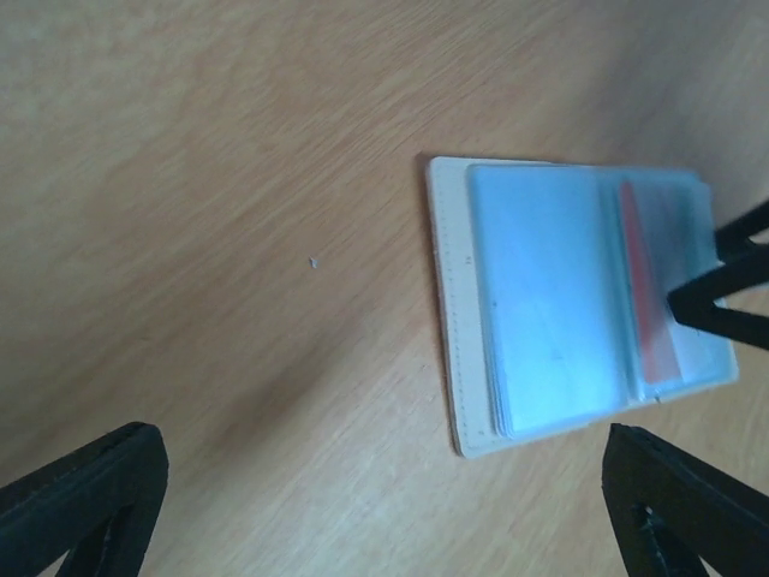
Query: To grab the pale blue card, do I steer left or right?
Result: right
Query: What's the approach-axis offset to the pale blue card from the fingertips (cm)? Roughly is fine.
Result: 9
